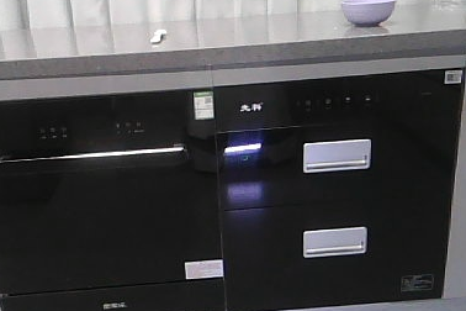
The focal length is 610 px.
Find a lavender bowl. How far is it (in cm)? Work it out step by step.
Position in the image: (363, 10)
Edges: (343, 11), (392, 11)
Span in pixels = 392 − 343 = 49 px
True span ≈ 11.5 cm
Depth = focal length × true span / span in pixels = 610 × 11.5 / 49 = 143.2 cm
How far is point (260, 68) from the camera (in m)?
1.385
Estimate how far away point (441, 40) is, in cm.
136.6
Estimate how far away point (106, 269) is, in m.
1.564
